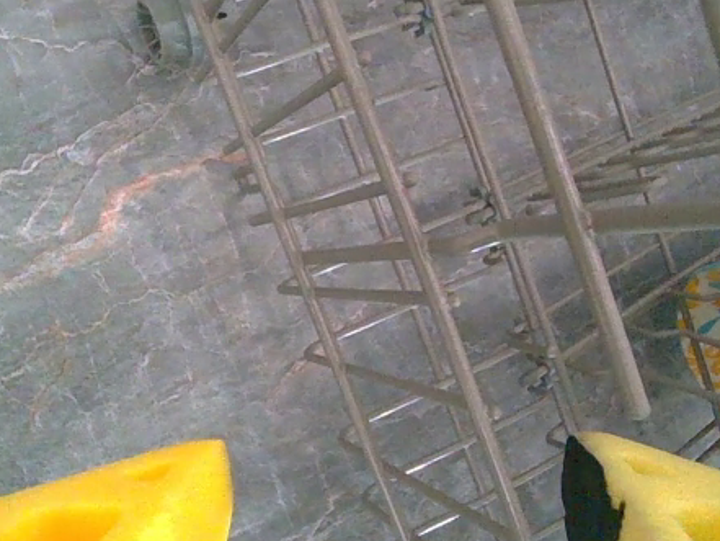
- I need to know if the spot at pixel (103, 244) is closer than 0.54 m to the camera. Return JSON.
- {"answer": true}
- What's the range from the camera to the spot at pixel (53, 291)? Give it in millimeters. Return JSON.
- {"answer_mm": 264}
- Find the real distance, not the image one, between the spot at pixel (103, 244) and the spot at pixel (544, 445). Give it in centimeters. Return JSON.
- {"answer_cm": 25.7}
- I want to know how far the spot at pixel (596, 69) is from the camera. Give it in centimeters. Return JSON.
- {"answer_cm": 39.4}
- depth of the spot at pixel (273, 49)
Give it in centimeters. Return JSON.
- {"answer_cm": 30.5}
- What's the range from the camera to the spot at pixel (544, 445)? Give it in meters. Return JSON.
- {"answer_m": 0.367}
